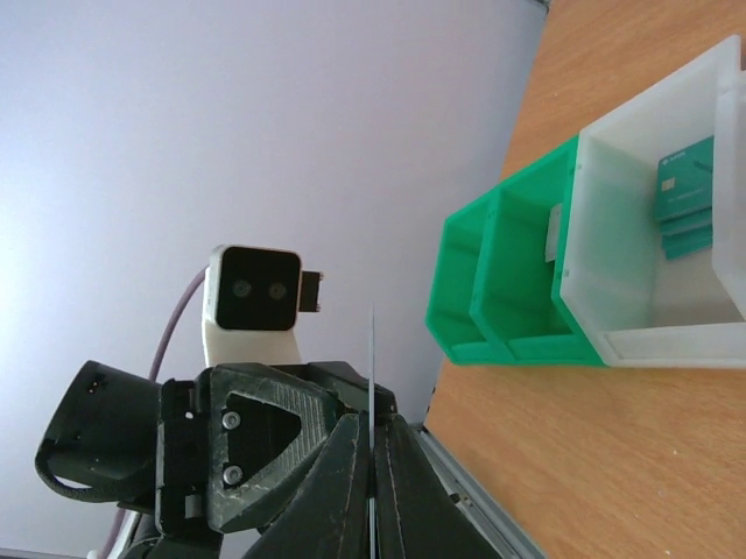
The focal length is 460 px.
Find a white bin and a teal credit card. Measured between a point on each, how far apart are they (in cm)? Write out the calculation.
White bin: at (648, 311), depth: about 34.3 cm
Teal credit card: at (684, 171), depth: about 33.3 cm
Difference across the image: about 10.6 cm
Depth difference = 34.3 - 33.3 = 1.0 cm
Total distance = sqrt(difference across the image^2 + depth difference^2) = sqrt(10.6^2 + 1.0^2) = 10.6 cm
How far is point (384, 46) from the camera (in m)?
0.671
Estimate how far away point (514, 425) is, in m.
0.464
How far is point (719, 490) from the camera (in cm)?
26.8
